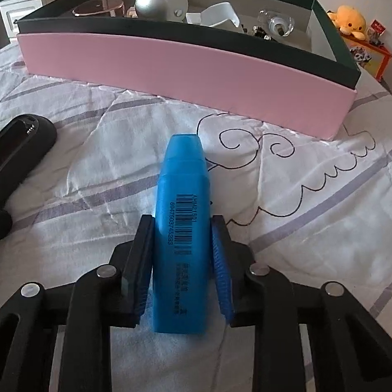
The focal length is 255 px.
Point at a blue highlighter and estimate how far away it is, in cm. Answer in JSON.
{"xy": [183, 232], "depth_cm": 10.5}
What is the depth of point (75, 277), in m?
0.10
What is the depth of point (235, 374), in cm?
7.4
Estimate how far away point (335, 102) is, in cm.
13.8
